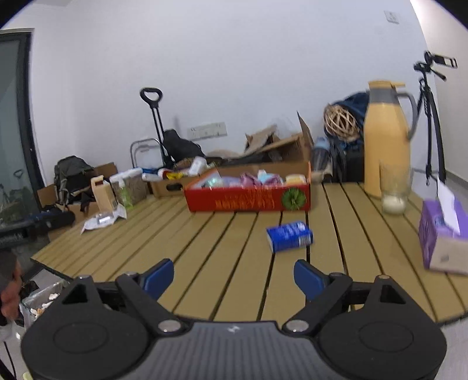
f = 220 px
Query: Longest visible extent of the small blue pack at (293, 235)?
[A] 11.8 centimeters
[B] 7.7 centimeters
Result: [B]
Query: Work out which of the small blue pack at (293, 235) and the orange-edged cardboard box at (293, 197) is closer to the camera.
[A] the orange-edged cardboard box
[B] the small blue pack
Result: [B]
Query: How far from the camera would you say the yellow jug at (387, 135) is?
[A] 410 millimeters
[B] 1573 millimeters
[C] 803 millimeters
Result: [A]
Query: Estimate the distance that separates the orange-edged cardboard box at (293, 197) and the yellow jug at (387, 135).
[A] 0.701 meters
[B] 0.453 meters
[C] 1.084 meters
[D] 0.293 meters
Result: [D]
